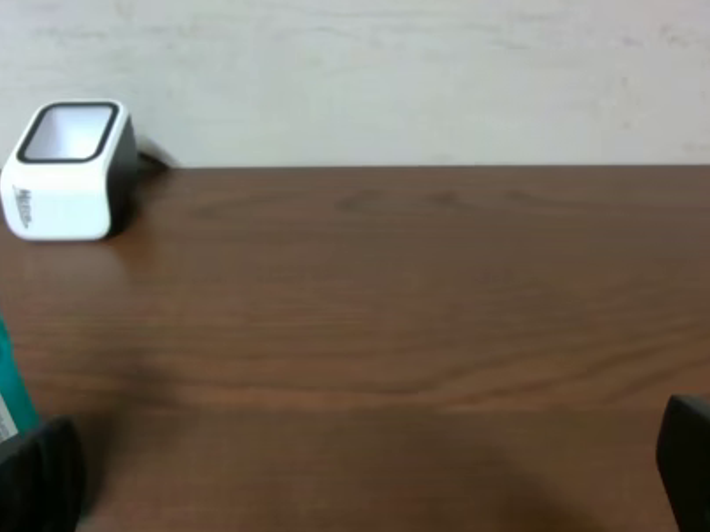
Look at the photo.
From where this photo was taken, how far away is the spot at column 528, row 95?

about 0.557 m

How far away from the viewer does the spot at column 663, row 244 sit?

about 0.460 m

How far off is the spot at column 624, row 86 from whoever took this picture?

about 0.551 m

Do you think the spot at column 148, row 81 or the spot at column 568, row 402 is closer to the camera?

the spot at column 568, row 402

